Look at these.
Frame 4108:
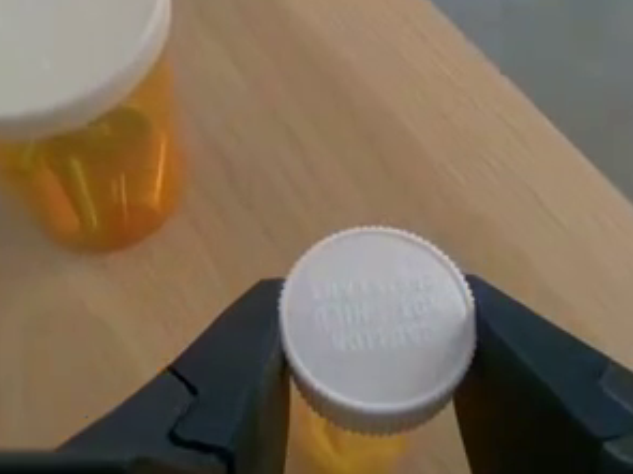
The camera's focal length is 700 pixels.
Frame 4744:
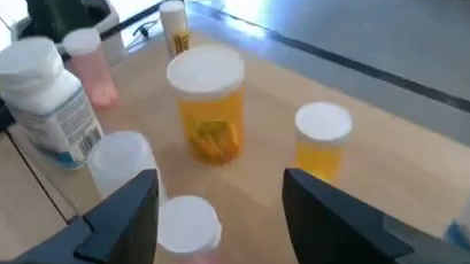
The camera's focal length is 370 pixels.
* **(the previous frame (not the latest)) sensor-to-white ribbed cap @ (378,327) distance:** 9 cm
